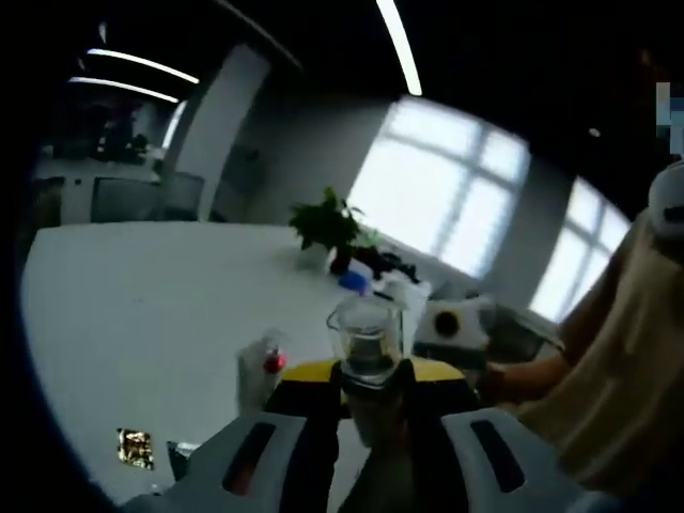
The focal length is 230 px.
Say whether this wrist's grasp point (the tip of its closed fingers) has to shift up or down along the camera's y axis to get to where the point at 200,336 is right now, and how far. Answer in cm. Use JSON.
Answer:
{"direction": "down", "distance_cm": 11.0}

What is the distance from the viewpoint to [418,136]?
2.127 metres

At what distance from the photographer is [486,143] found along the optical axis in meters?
1.923

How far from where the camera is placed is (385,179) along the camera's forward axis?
230.1 cm

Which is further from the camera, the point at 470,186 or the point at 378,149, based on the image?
the point at 378,149

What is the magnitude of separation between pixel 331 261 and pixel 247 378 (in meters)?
0.969

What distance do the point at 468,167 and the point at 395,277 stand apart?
5.316 ft

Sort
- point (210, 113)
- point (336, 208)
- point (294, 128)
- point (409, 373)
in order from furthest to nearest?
point (294, 128) > point (210, 113) > point (336, 208) > point (409, 373)

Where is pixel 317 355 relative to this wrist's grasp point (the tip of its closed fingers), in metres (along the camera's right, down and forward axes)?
(-0.110, 0.180, 0.402)

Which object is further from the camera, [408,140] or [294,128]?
[294,128]

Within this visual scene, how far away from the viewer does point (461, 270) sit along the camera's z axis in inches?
86.74

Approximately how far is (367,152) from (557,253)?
2.403 m

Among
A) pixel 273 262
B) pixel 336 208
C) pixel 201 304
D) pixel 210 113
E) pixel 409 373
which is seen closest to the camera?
pixel 409 373

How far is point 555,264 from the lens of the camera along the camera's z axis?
1815 mm

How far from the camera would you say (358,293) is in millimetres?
1014

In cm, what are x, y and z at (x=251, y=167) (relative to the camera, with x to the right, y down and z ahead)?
(-152.9, -131.5, 265.1)

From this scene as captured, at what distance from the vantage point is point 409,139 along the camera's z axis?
2.157 metres

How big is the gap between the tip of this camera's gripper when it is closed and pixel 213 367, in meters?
0.387

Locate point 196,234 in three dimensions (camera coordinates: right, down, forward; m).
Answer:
(-0.752, -0.128, 0.815)

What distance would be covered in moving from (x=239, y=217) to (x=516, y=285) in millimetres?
3566

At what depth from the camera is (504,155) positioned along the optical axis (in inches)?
73.96

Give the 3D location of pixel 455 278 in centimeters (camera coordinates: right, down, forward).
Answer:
(96.2, 16.0, 221.6)

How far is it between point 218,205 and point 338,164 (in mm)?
1972

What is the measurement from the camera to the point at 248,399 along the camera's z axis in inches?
9.49

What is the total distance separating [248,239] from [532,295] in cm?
263.0

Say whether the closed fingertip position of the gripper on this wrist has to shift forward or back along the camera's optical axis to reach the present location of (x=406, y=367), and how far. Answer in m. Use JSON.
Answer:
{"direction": "back", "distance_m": 0.022}
